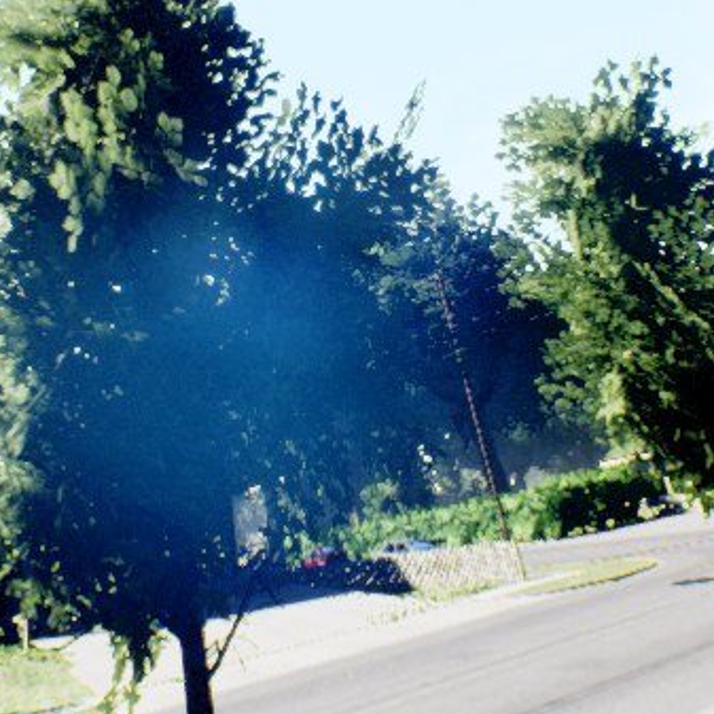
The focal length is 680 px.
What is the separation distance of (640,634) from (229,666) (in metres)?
9.17

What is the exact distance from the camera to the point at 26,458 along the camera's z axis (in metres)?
3.81

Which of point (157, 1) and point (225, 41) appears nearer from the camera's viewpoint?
point (157, 1)

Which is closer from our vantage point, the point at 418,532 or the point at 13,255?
the point at 13,255

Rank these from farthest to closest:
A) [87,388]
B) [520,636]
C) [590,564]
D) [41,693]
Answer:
1. [590,564]
2. [41,693]
3. [520,636]
4. [87,388]

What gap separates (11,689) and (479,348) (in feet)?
188

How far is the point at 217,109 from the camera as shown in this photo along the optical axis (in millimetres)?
4213

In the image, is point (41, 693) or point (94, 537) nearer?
point (94, 537)

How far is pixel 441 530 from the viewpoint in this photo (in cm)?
5061

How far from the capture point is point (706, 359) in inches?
294

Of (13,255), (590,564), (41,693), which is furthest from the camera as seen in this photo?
(590,564)

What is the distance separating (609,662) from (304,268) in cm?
901

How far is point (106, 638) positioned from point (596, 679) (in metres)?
17.2

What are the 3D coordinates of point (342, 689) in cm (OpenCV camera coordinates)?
(-32, 532, 1240)

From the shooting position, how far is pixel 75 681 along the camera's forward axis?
18286 mm

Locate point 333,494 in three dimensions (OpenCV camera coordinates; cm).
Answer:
(-18, 87, 477)

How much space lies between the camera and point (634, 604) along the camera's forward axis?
51.3 ft

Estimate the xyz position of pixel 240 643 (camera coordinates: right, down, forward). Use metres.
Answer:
(-3.24, 7.44, 19.74)

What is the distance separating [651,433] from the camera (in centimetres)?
782

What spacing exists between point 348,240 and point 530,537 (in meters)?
42.3

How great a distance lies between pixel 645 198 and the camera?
7.94 metres

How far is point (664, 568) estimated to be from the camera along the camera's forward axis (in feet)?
67.8

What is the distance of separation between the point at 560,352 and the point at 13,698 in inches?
633
